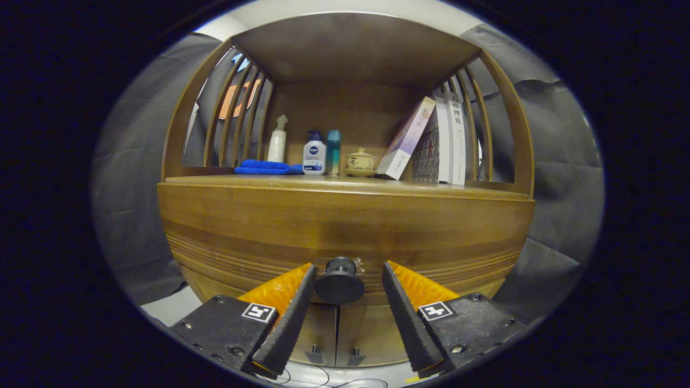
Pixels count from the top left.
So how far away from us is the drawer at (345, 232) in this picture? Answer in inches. Depth: 5.8 in.
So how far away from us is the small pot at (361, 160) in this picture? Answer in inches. Depth: 16.3 in.
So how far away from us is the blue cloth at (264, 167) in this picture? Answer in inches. Depth: 13.8 in.
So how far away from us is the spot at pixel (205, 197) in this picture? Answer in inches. Depth: 5.4 in.
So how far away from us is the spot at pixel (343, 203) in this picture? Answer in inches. Depth: 5.6 in.
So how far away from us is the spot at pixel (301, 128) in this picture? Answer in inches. Depth: 18.8 in.
